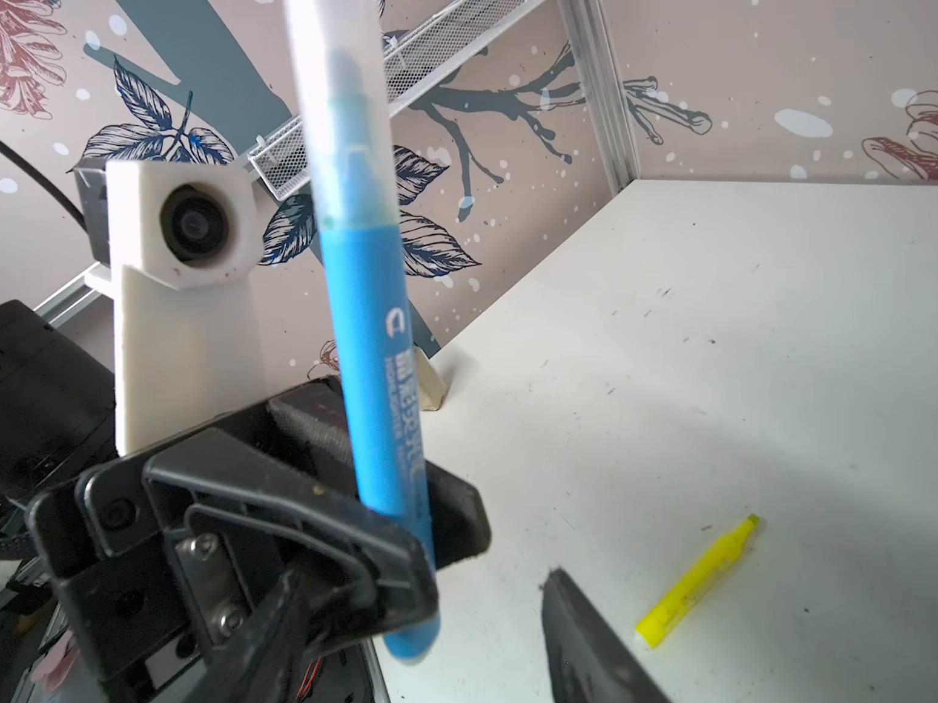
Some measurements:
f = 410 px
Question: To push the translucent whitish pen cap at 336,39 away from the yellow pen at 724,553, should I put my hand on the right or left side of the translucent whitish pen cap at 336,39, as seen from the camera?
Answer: Right

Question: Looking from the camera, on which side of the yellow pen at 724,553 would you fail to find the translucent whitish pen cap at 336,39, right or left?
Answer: Right

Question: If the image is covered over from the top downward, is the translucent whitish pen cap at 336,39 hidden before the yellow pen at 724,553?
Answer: Yes

